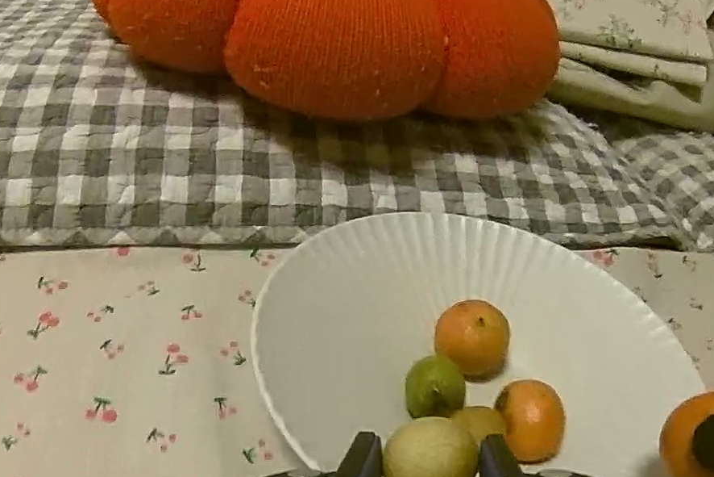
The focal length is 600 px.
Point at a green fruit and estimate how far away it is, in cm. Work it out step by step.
Position in the image: (437, 384)
Opposite edges: (405, 388), (464, 382)
Apparent size = √((464 - 405)² + (388 - 382)²) = 59 px
Actual size ≈ 2.5 cm
Depth = focal length · actual size / apparent size = 600 · 2.5 / 59 = 25.4 cm
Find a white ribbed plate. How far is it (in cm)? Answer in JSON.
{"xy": [351, 307], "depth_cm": 27.9}
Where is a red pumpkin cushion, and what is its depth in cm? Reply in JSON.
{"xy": [360, 20], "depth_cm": 30.4}
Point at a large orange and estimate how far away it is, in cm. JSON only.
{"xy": [678, 432], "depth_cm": 18.9}
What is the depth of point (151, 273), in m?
0.293
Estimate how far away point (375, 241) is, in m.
0.307
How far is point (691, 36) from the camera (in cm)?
53.8
